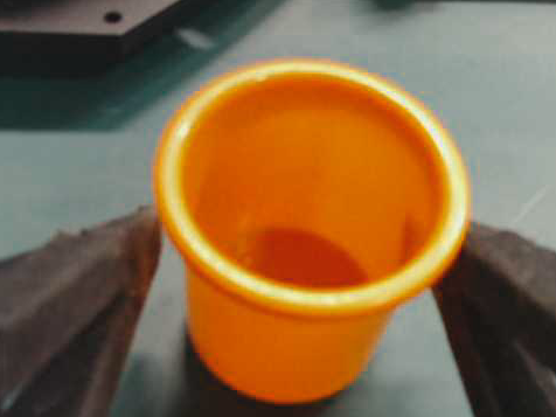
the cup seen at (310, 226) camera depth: 180 mm
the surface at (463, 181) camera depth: 140 mm
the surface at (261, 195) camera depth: 172 mm
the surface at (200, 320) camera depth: 156 mm
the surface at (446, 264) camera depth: 131 mm
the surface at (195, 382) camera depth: 175 mm
